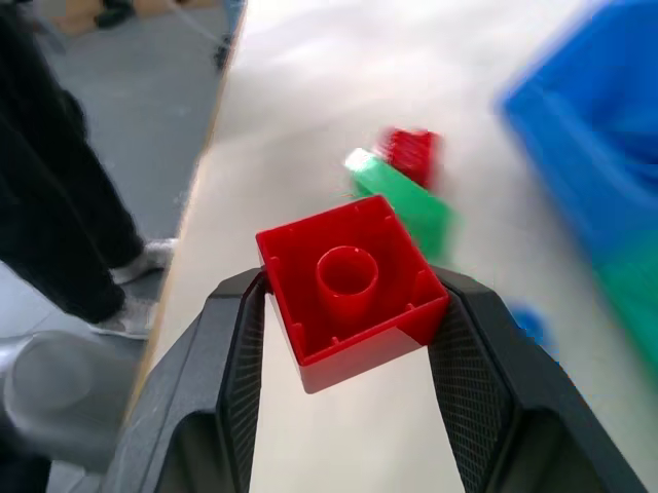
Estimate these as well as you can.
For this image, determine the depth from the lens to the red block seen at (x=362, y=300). That's 84 mm.
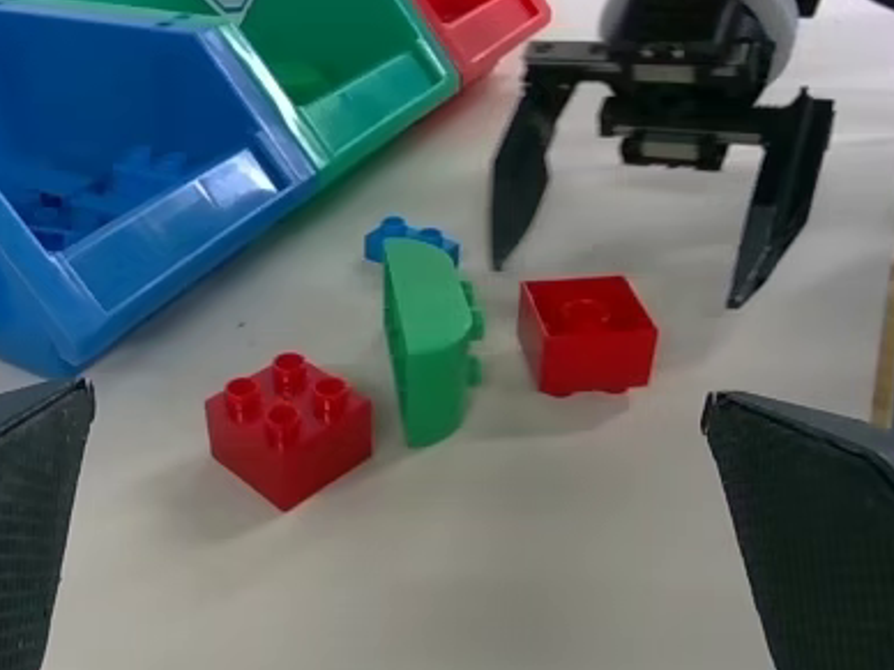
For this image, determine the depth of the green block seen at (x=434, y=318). That's 242 mm.
